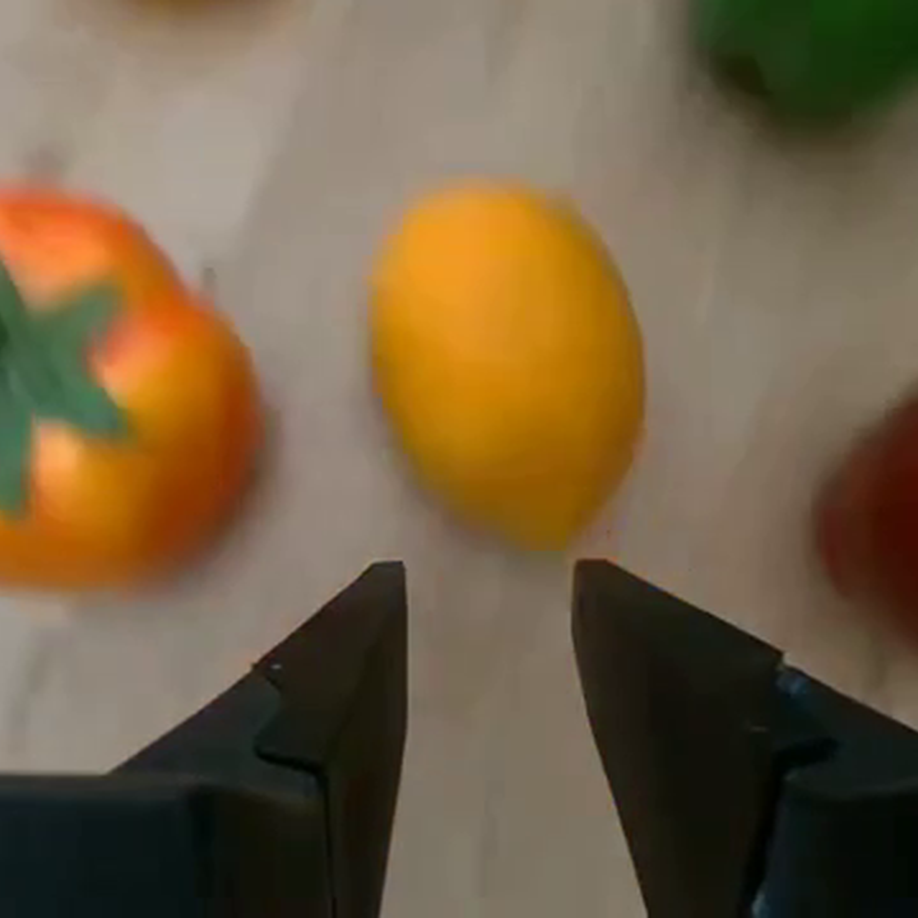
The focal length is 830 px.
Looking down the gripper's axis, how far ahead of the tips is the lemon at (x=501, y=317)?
57mm.
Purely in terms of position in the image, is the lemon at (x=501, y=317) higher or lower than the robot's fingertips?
Higher.
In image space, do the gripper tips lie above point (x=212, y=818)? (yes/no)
Yes.
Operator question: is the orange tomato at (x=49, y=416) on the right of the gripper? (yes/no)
No.
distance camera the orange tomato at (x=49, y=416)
139mm.
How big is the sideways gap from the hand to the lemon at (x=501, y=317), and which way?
7mm right.
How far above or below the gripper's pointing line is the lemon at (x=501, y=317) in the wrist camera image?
29mm up.
